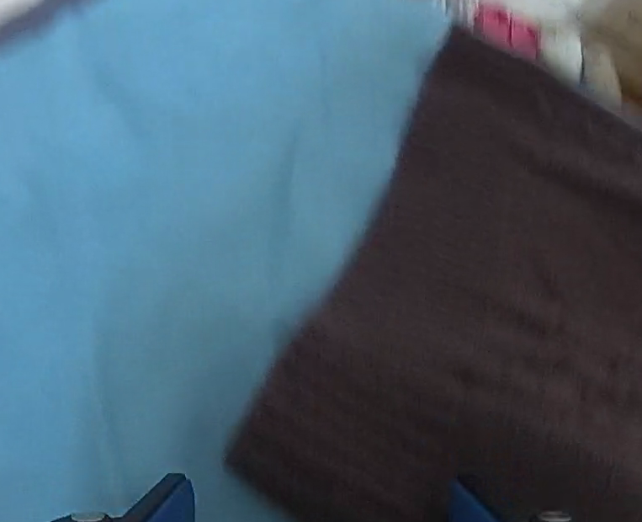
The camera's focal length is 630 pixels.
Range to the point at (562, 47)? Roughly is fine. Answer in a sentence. From the viewpoint of this photo, the point at (562, 47) is 1.6m away.
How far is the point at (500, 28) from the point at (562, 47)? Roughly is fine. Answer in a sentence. Measured point to point, the point at (500, 28) and the point at (562, 47) are 0.2m apart.
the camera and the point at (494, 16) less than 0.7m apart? no
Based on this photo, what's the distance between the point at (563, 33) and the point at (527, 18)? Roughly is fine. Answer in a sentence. The actual distance between the point at (563, 33) and the point at (527, 18) is close to 0.1m.
